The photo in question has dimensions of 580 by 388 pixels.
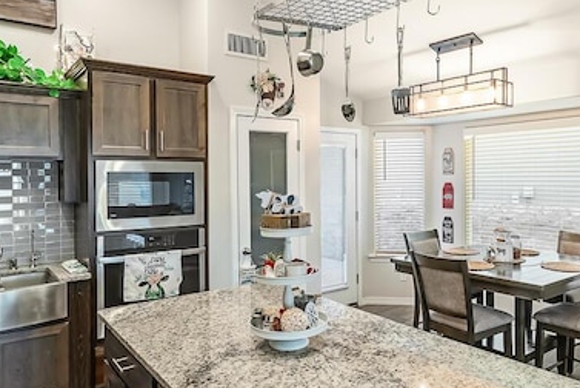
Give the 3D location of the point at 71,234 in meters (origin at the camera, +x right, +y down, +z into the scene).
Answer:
(-1.66, 0.31, 3.91)

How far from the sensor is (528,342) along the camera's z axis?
13.1 ft

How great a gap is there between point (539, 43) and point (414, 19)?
98cm

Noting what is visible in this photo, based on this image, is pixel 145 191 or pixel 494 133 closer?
pixel 145 191

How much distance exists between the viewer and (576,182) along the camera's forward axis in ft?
14.2

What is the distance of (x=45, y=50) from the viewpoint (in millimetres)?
3790

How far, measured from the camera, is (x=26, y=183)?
372 centimetres

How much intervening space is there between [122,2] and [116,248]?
2011 mm

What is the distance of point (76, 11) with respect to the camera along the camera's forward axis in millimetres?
3862

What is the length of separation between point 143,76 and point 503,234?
2908 millimetres

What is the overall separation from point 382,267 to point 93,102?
3.71 m

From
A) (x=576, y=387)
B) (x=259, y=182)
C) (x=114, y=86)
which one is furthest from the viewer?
(x=259, y=182)

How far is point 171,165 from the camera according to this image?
142 inches

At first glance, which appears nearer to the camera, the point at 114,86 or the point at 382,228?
the point at 114,86

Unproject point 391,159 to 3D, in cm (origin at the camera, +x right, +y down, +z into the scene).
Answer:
(122, -42, 569)

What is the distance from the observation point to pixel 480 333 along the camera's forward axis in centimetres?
316

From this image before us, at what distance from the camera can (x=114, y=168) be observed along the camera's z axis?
341 cm

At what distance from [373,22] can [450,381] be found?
9.94 ft

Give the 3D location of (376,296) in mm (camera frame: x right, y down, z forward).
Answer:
(1041, 1213, 5761)

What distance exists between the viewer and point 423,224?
5635 millimetres

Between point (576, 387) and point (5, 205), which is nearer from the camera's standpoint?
point (576, 387)

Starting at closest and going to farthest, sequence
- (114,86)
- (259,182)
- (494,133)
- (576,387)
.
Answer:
(576,387) < (114,86) < (259,182) < (494,133)

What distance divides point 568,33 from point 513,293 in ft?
6.19
